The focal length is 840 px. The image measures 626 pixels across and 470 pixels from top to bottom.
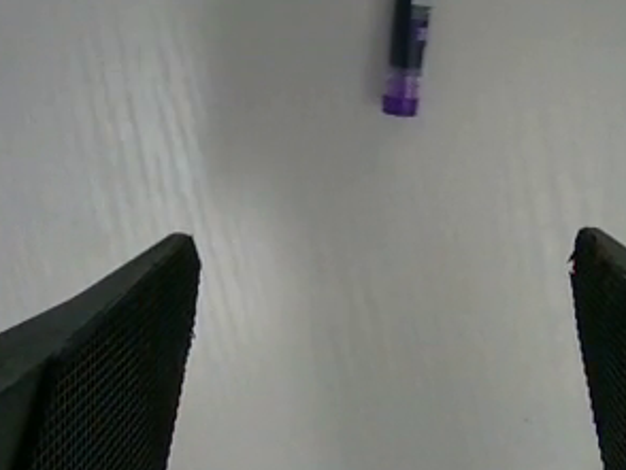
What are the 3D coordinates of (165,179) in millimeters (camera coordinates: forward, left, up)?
(225, 39, 15)

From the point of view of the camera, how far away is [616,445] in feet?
0.397

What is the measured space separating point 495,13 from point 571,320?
9.1 centimetres

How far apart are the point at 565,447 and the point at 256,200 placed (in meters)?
0.120

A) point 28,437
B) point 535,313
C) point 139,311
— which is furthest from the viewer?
point 535,313

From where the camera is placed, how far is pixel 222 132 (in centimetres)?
22.0

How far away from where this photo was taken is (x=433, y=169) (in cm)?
22.4

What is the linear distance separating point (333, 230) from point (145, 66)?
66 millimetres

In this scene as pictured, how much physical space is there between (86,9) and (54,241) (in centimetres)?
6.2

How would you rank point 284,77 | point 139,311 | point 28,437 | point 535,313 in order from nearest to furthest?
point 28,437, point 139,311, point 284,77, point 535,313

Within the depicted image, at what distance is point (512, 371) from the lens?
0.244 meters

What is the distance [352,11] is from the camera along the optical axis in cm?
21.0

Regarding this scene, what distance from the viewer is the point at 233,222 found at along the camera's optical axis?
0.229 m

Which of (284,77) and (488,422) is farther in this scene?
(488,422)

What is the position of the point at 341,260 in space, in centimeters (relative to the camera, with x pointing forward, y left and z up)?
(23.2, -0.8, -0.7)

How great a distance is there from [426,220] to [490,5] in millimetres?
61

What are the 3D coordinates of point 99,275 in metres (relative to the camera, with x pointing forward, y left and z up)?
(0.233, 0.057, -0.010)

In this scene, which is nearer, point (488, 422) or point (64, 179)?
point (64, 179)

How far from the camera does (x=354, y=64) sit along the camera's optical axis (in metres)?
0.215

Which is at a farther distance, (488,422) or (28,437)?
(488,422)

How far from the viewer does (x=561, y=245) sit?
231 mm

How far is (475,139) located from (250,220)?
6.5 cm

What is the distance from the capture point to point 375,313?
23.8 cm
